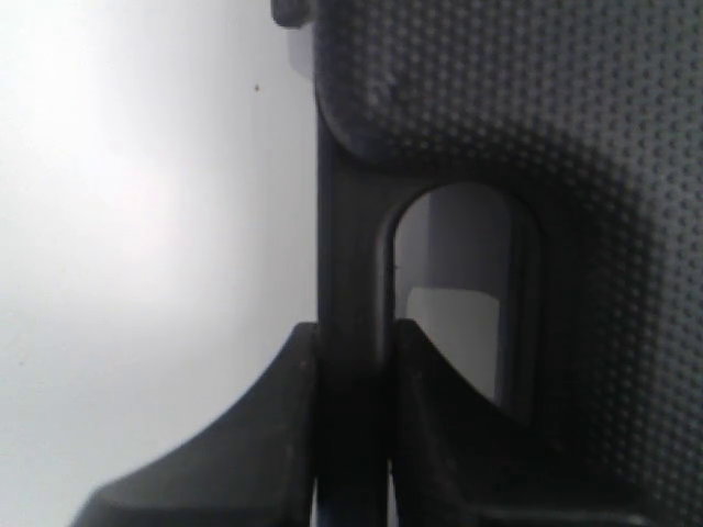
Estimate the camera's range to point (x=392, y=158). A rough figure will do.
Estimated at 3 inches.
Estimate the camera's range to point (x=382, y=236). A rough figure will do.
Estimated at 4 inches.
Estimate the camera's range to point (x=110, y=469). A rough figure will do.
Estimated at 6 inches.
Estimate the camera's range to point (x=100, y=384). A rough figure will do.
Estimated at 6 inches.
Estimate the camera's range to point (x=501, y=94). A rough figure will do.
Estimated at 3 inches.
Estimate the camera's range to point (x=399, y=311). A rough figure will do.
Estimated at 5 inches.
